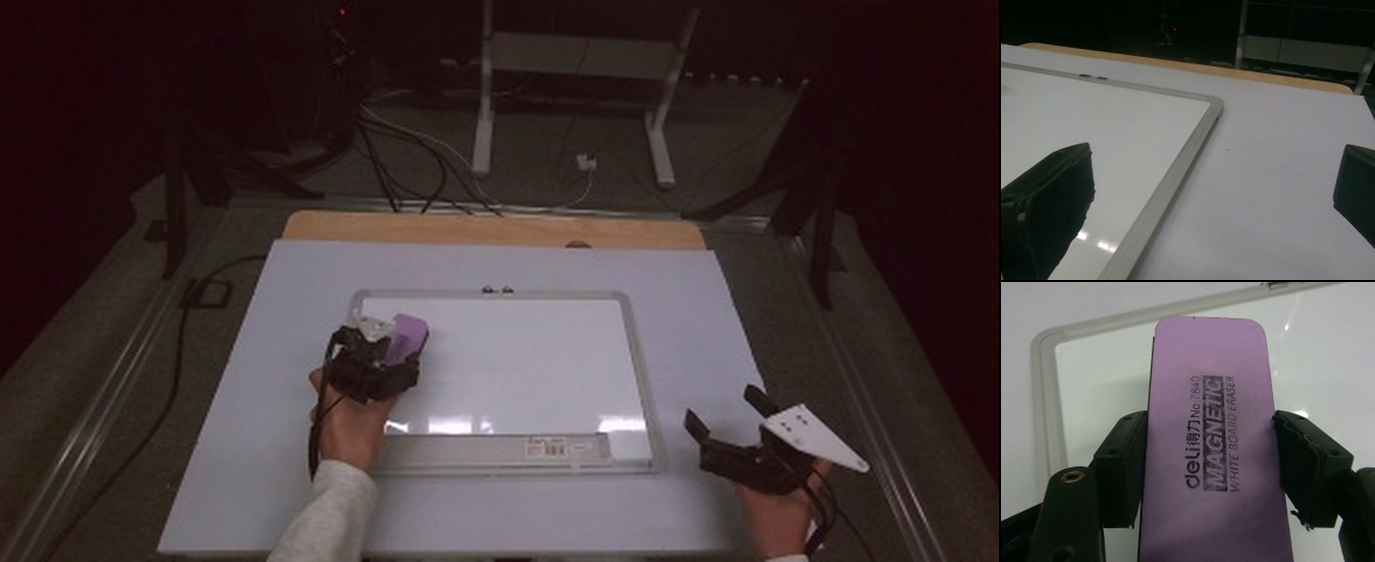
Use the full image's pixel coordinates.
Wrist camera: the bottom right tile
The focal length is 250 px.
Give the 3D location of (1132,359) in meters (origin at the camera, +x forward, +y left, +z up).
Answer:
(0.191, 0.042, 0.047)

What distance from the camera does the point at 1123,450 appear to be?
0.222ft

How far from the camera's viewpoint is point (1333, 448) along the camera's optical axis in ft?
0.224

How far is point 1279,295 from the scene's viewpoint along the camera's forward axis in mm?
227

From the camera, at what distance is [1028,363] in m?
0.202

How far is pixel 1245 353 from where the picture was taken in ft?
0.326

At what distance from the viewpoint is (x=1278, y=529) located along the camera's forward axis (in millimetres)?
77

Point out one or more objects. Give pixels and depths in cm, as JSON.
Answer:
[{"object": "purple magnetic whiteboard eraser", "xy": [1211, 440], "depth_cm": 8.6}]

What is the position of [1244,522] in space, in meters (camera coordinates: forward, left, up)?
(0.076, -0.017, -0.031)

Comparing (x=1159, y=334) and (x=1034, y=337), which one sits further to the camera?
(x=1034, y=337)

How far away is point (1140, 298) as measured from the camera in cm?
23.8

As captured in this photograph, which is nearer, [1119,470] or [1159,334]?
[1119,470]

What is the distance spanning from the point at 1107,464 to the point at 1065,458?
104 mm

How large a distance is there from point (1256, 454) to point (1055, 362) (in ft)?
0.560

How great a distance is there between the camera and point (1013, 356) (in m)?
0.205

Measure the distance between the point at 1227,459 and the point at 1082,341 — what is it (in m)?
0.169
